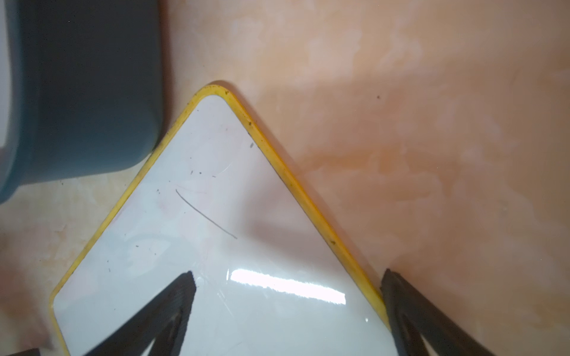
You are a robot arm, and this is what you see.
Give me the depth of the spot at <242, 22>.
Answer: The depth is 11.8 centimetres.
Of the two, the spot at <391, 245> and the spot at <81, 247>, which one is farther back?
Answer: The spot at <81, 247> is further.
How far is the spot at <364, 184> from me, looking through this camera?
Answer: Close to 10.1 centimetres.
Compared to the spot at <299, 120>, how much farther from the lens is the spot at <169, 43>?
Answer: The spot at <169, 43> is 2.8 centimetres farther back.
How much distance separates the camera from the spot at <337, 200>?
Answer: It's 10.6 centimetres away.
